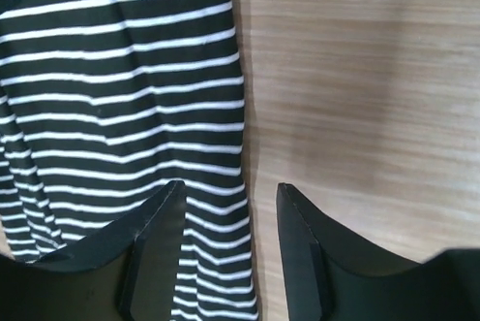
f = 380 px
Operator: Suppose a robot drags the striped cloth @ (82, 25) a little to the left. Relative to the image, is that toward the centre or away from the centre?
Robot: away from the centre
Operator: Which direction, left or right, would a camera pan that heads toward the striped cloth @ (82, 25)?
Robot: left
